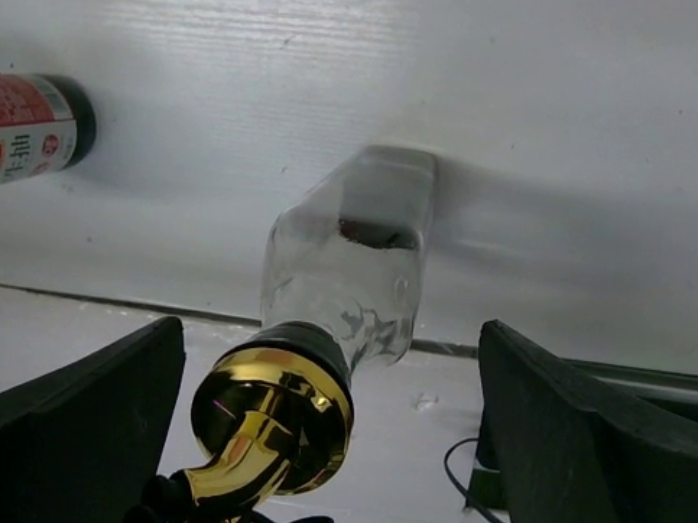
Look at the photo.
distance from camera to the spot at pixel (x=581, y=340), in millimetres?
~373mm
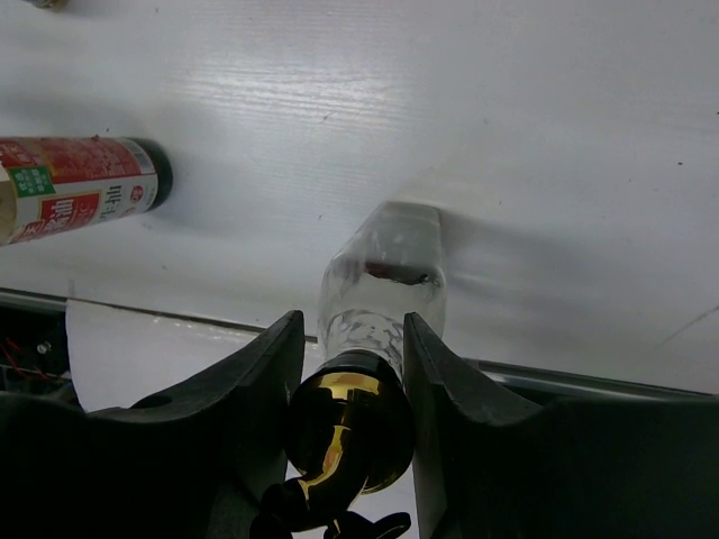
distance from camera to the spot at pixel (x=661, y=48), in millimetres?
~298mm
